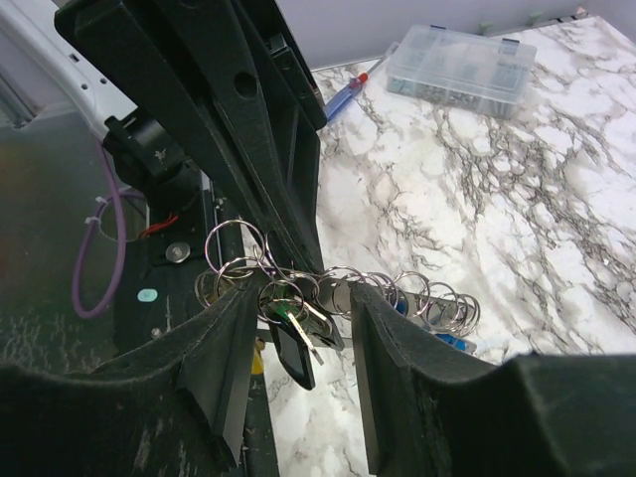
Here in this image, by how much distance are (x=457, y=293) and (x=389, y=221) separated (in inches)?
4.83

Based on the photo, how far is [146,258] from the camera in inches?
18.75

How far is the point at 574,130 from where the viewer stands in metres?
0.552

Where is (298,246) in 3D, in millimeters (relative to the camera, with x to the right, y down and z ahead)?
(-9, 2, 160)

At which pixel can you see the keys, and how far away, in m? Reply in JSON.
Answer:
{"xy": [299, 331], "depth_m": 0.158}

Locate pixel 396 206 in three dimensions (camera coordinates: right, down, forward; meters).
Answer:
(0.096, -0.045, 0.499)

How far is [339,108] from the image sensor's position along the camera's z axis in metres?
0.597

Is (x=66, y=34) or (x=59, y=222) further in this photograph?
(x=59, y=222)

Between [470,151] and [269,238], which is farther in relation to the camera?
[470,151]

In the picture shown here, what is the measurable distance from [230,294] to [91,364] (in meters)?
0.372

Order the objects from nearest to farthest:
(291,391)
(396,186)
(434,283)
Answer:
(291,391), (434,283), (396,186)

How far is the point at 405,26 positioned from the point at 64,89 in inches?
22.69

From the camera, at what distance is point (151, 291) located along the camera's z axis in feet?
1.479

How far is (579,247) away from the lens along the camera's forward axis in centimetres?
44.8

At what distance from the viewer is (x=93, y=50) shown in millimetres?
128

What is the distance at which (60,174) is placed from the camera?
56.9cm

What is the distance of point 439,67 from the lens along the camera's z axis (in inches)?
23.43

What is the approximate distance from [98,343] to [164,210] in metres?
0.175
